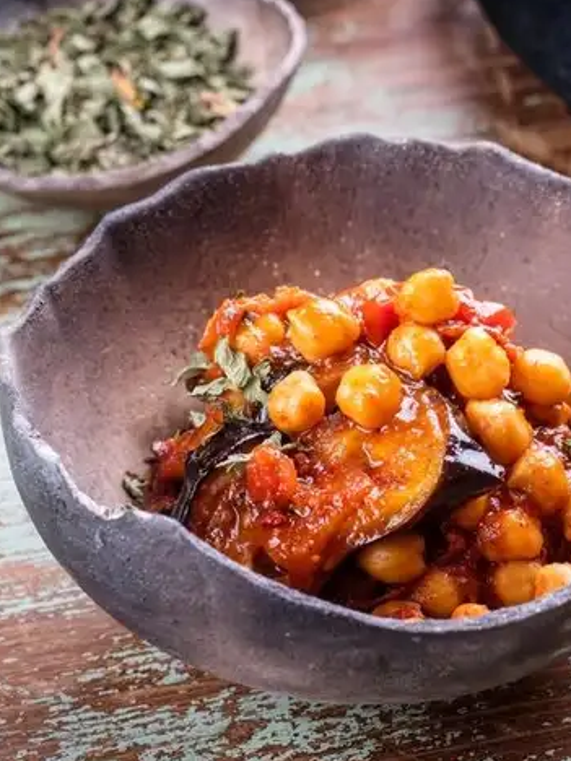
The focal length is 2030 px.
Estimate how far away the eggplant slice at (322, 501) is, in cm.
36.8
